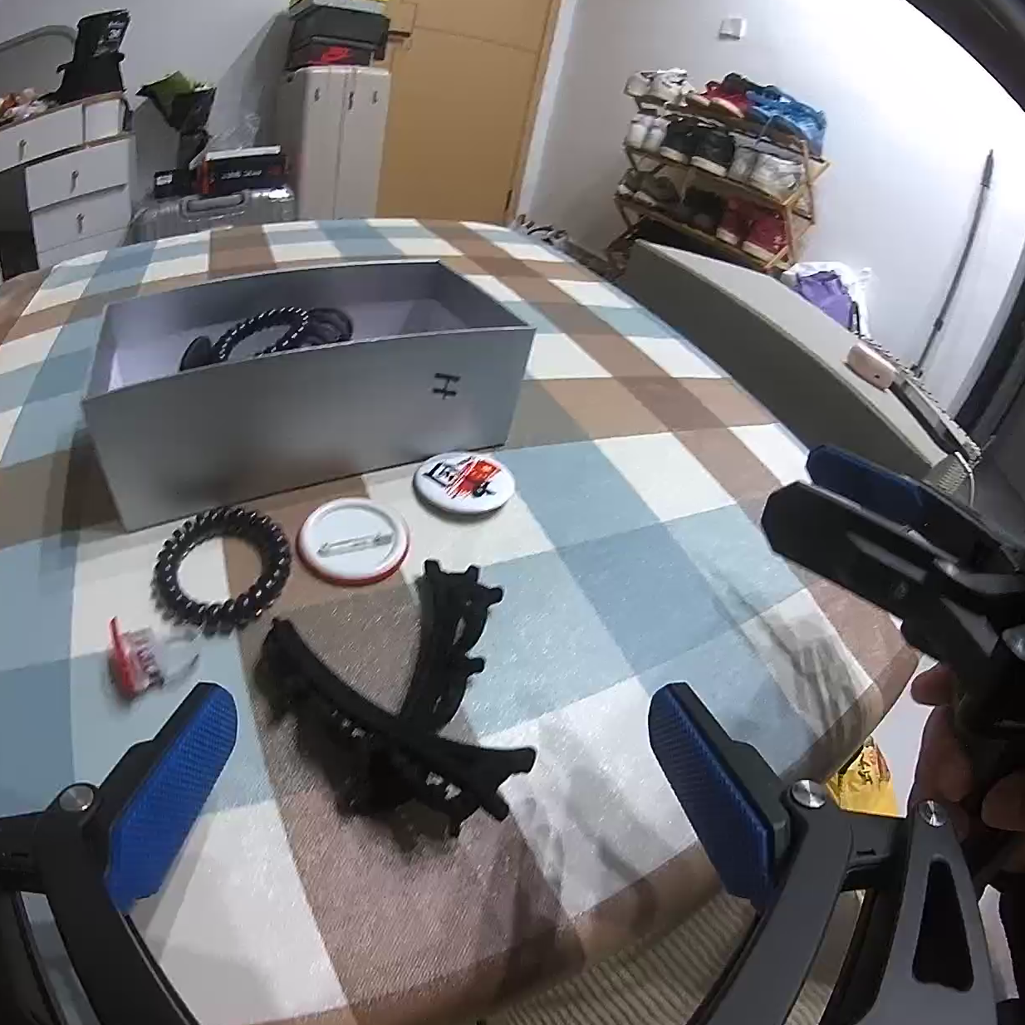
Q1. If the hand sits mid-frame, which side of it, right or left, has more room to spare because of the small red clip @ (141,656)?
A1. right

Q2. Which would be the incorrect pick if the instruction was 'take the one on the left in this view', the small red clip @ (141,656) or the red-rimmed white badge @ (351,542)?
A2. the red-rimmed white badge

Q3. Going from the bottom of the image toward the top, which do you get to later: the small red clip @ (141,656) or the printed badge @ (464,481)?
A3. the printed badge

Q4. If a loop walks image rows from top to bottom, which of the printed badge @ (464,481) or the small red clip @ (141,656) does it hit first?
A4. the printed badge

